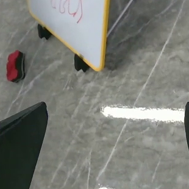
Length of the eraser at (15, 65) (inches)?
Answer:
3.0 in
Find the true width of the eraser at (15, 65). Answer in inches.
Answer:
1.6 in
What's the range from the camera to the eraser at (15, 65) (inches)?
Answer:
21.0 in
